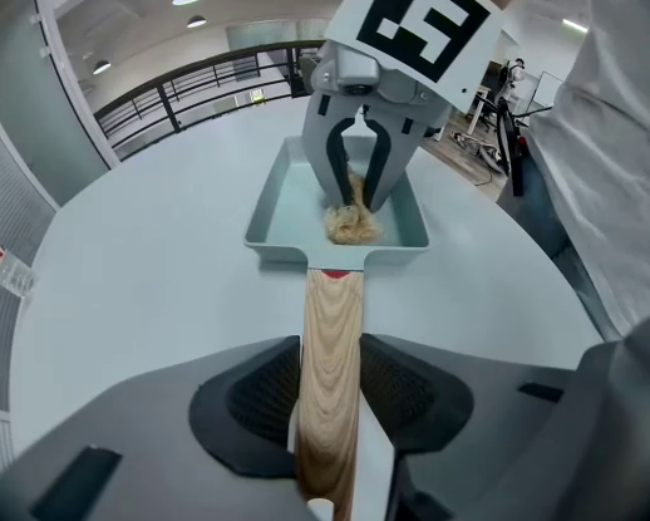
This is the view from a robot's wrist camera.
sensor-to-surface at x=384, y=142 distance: 13.7 centimeters
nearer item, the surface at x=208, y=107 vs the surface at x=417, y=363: The surface at x=417, y=363
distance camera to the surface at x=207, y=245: 19.8 centimeters
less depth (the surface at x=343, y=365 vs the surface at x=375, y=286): The surface at x=343, y=365
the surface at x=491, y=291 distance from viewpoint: 16.1 centimeters
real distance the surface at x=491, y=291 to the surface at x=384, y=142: 18.6 centimeters
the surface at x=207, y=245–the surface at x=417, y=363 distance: 22.3 centimeters
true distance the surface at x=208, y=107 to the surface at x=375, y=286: 312.6 centimeters
